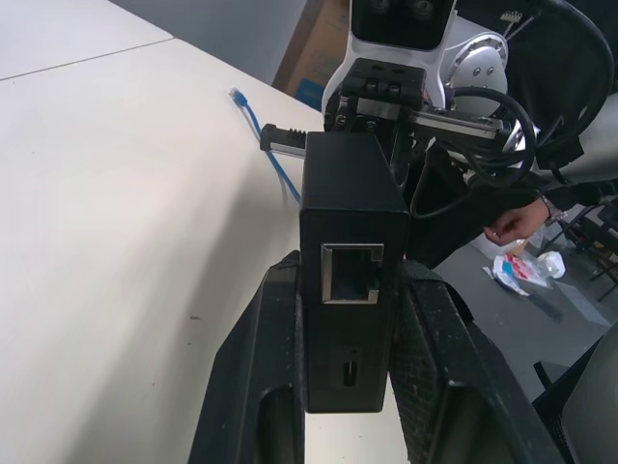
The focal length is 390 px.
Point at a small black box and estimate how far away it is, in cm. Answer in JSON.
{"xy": [354, 217], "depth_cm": 7.3}
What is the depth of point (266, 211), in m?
0.34
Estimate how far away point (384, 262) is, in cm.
7.5
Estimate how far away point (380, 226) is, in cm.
7.3
